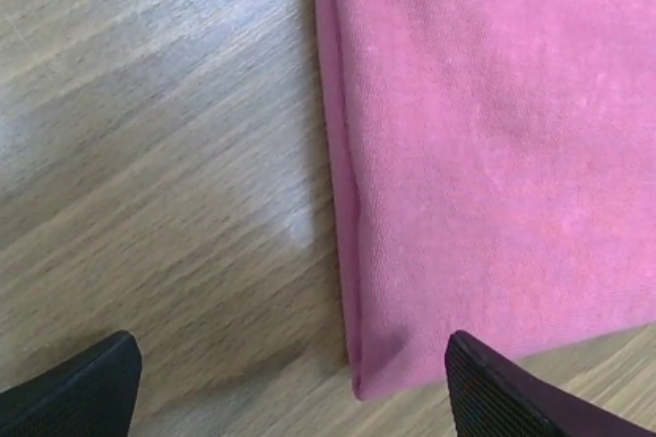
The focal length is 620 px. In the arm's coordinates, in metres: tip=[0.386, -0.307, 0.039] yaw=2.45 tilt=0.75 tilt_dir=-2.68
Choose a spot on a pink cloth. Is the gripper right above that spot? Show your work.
Pink cloth: pixel (568, 70)
Spot straight below the gripper: (265, 323)
Gap right in the picture ≈ 0.079 m
Gap up in the picture ≈ 0.068 m
Picture right, in the arm's axes = (cos(yaw), sin(yaw)) = (cos(2.45), sin(2.45)) = (-0.770, 0.638)
Picture up, in the arm's axes = (-sin(yaw), cos(yaw)) = (-0.638, -0.770)
Move = gap right × picture right + gap up × picture up = 0.079 × (-0.770, 0.638) + 0.068 × (-0.638, -0.770) = (-0.104, -0.002) m
Target = tip + move = (0.386, -0.307) + (-0.104, -0.002) = (0.282, -0.309) m
Distance to move = √((-0.104)² + (-0.002)²) = 0.104 m
Lined up (within 0.02 m)? 0.104 ≥ 0.02, so no
